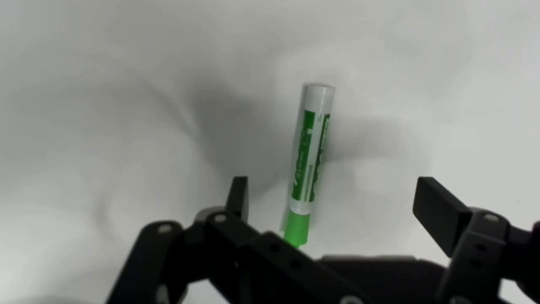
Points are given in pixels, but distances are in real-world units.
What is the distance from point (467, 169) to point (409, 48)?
0.10m

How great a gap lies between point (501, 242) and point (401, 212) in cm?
13.7

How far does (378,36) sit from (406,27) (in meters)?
0.02

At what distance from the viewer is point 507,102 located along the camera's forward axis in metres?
0.20

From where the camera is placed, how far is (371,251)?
0.24 meters

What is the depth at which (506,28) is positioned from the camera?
0.19 meters

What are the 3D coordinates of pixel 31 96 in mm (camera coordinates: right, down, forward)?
(-155, -37, 201)

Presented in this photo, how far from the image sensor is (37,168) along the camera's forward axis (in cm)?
21.3

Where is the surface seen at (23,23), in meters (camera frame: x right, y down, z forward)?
(-0.152, -0.080, 0.190)

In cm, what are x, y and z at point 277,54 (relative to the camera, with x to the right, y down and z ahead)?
(0.4, -6.3, 19.8)

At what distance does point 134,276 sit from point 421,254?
0.22m

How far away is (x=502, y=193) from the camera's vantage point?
222 mm

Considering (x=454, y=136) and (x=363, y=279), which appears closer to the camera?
(x=363, y=279)

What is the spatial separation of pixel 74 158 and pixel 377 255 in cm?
23.1

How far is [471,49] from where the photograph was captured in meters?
0.19

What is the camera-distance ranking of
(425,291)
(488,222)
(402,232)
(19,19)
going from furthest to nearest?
(402,232), (19,19), (488,222), (425,291)

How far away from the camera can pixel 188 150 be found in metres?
0.21

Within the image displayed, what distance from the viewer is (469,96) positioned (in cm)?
20.2

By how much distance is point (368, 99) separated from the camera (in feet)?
0.68

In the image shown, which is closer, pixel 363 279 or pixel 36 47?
pixel 363 279

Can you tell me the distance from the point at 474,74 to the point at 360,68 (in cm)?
7.1

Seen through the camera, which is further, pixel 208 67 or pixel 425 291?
pixel 208 67

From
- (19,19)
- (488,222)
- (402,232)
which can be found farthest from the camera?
(402,232)
